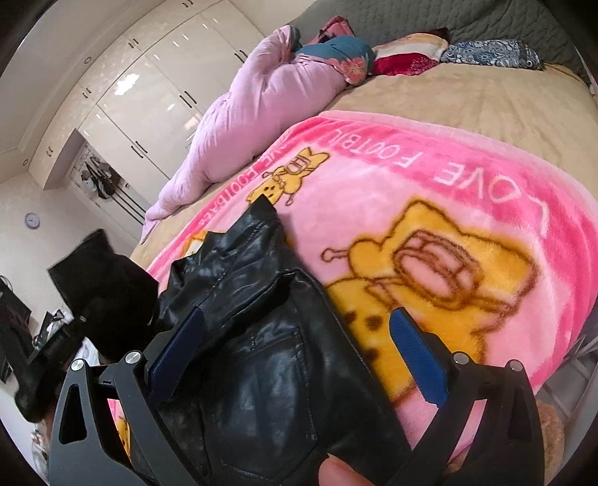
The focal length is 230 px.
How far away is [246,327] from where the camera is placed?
10.45 inches

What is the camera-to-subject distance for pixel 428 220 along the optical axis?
20.7 centimetres

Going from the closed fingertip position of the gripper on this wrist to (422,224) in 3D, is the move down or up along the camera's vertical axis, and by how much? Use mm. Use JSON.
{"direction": "up", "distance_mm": 58}

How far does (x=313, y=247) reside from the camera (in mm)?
298

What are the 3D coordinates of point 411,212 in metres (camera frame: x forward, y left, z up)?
(0.228, -0.125, 0.036)

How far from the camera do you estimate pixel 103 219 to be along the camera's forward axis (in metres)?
2.567

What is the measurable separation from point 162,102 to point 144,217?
1724 mm

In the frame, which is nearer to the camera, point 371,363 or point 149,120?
point 371,363

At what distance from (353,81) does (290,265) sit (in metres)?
0.885

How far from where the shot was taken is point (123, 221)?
274.0 centimetres

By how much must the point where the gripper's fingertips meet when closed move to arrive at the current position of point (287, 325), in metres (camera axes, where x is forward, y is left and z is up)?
(0.102, 0.011, -0.047)

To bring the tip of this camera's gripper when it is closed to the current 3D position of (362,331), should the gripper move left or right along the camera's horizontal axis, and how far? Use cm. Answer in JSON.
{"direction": "right", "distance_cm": 5.4}

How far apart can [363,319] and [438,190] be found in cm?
16.7

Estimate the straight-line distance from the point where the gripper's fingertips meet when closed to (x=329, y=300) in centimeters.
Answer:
8.2

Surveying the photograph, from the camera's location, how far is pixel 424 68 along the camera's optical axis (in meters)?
0.501

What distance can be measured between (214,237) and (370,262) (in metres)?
0.334

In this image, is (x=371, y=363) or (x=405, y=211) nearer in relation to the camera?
(x=371, y=363)

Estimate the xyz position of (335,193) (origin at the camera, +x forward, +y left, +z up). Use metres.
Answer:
(0.340, -0.059, 0.080)

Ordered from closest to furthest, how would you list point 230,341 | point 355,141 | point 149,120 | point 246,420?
1. point 246,420
2. point 230,341
3. point 355,141
4. point 149,120

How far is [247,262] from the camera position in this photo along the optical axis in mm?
319

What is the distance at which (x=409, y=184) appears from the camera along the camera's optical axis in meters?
0.254

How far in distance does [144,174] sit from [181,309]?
2573mm

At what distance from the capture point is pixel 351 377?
139mm

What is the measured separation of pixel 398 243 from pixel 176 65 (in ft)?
9.431

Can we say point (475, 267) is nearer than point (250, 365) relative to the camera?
Yes

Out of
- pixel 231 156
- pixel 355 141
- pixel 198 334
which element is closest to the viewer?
pixel 198 334

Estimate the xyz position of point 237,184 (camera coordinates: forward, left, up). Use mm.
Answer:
(633, 173, 176)
